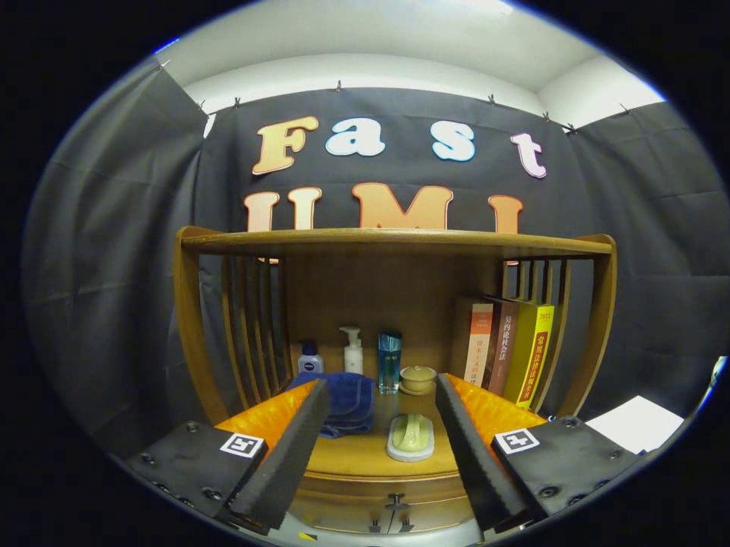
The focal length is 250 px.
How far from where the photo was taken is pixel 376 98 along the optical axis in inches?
34.21

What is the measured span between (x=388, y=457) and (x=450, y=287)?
0.455 m

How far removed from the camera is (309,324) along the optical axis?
0.597 m

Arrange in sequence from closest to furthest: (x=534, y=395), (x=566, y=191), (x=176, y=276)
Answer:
(x=176, y=276)
(x=534, y=395)
(x=566, y=191)

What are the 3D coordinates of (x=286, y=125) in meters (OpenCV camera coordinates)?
(-0.365, -0.772, 0.896)

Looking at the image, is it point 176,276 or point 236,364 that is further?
point 236,364

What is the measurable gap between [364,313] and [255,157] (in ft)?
2.998

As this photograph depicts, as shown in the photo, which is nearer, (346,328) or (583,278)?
(346,328)

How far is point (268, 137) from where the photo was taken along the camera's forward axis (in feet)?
2.968

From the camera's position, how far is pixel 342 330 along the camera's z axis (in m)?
0.593

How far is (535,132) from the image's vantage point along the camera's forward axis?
0.819 metres

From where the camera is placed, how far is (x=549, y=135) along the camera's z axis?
0.810 meters

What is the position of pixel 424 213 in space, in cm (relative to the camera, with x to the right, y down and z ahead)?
(22.6, -26.8, 91.0)

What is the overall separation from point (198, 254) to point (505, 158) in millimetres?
1153

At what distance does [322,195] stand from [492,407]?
97.1 cm

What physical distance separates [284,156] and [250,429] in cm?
110.5

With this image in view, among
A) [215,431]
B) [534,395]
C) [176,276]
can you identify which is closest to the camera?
[215,431]

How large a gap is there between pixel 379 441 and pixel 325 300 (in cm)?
38.4

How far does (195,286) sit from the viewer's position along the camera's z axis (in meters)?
0.268

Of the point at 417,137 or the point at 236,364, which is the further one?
the point at 417,137

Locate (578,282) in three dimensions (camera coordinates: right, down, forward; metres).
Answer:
(0.881, 0.033, 0.750)

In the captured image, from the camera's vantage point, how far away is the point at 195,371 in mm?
243

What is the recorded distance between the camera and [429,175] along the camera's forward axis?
892 millimetres
